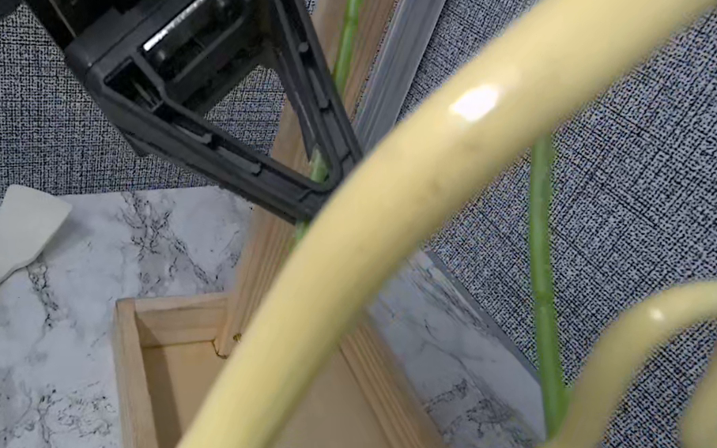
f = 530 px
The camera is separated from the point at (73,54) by 12.6 cm.
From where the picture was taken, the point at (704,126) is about 54.7 cm away.
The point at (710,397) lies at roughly 8.1 cm from the camera.
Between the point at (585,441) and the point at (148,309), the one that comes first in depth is the point at (585,441).
